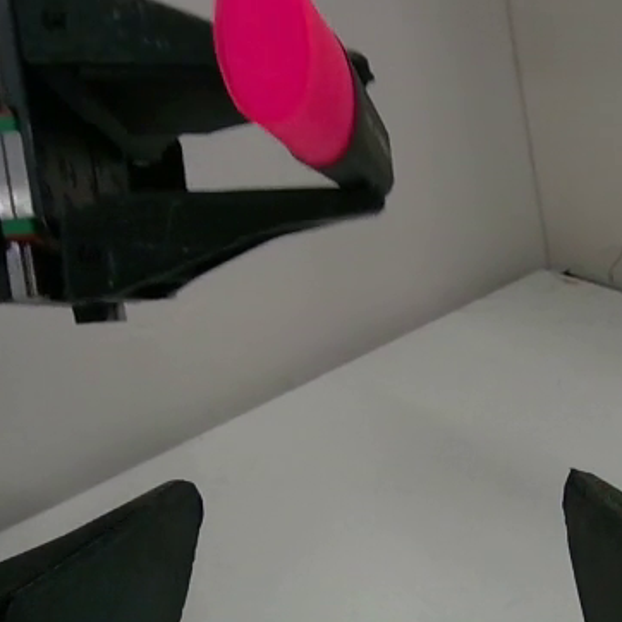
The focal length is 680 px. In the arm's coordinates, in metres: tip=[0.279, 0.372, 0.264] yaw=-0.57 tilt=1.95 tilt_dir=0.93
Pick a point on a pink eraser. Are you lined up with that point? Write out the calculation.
Pink eraser: at (286, 67)
Going straight down, the gripper lands at: (381, 491)
Error right in the image ≈ 0.003 m
Error up in the image ≈ -0.003 m
Image right, in the arm's axes = (cos(yaw), sin(yaw)) = (cos(-0.57), sin(-0.57)) = (0.842, -0.540)
Image up, in the arm's axes = (-sin(yaw), cos(yaw)) = (0.540, 0.842)
Move = error right * image right + error up * image up = 0.003 * (0.842, -0.540) + (-0.003) * (0.540, 0.842) = (0.001, -0.004) m
New position = tip + move = (0.279, 0.372) + (0.001, -0.004) = (0.280, 0.368) m
Distance to move = sqrt(0.001^2 + (-0.004)^2) = 0.004 m
Lined up (within 0.02 m)? 0.004 < 0.02, so yes
